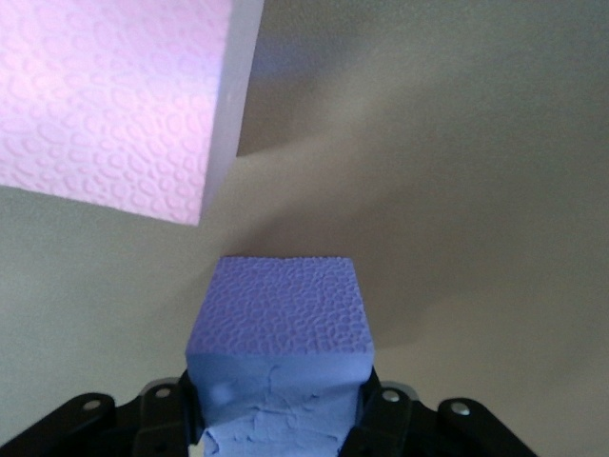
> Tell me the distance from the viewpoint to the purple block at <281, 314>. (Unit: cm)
I'd say 13.0 centimetres.
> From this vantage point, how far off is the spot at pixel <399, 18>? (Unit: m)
0.126 metres from the camera.
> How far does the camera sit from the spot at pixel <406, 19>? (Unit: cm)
12.6 centimetres.
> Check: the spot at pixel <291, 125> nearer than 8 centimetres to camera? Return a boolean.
False
